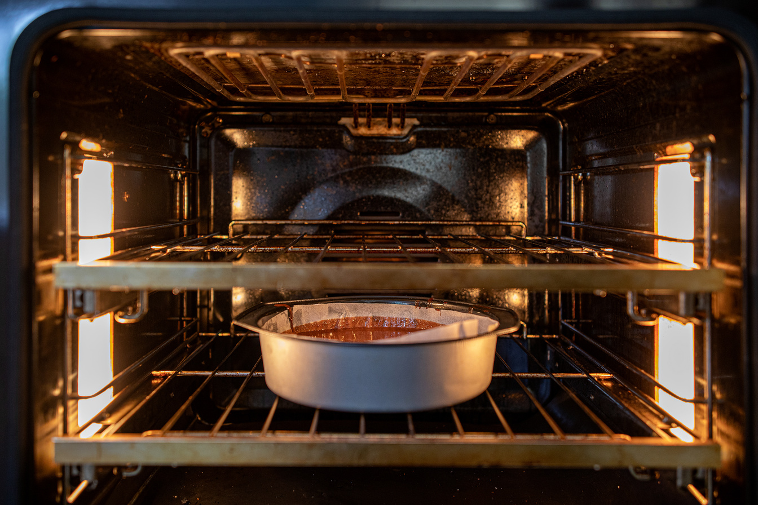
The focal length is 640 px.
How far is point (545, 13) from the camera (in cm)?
52.9
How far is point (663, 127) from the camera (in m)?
0.66
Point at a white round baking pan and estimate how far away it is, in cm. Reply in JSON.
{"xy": [375, 362], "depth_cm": 59.6}
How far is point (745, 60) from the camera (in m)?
0.53
